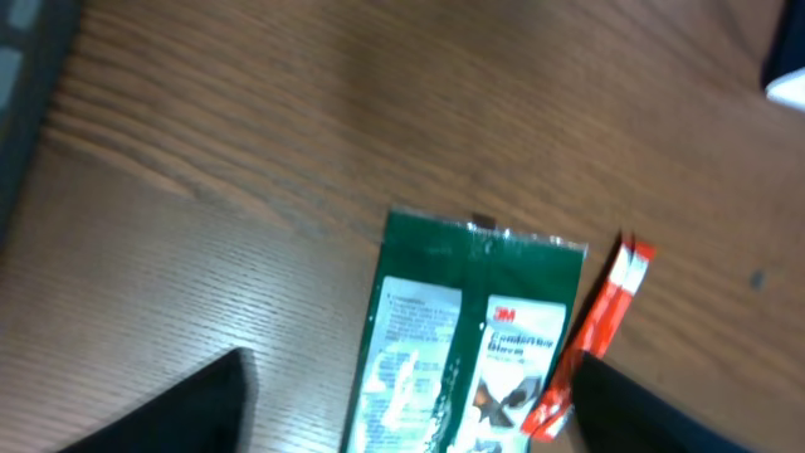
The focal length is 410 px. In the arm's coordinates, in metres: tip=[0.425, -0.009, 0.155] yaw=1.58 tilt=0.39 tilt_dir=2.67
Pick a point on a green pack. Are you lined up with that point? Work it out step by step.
Green pack: at (473, 290)
Going straight down, the gripper lands at: (354, 252)
Error right in the image ~ 0.075 m
Error up in the image ~ -0.025 m
Image right, in the arm's axes = (cos(yaw), sin(yaw)) = (cos(1.58), sin(1.58)) = (-0.009, 1.000)
Image up, in the arm's axes = (-sin(yaw), cos(yaw)) = (-1.000, -0.009)
Move = error right * image right + error up * image up = 0.075 * (-0.009, 1.000) + (-0.025) * (-1.000, -0.009) = (0.024, 0.075) m
Target = tip + move = (0.425, -0.009) + (0.024, 0.075) = (0.449, 0.066) m
Length of the move = sqrt(0.024**2 + 0.075**2) = 0.079 m
Lined up (within 0.02 m)? 0.079 >= 0.02, so no
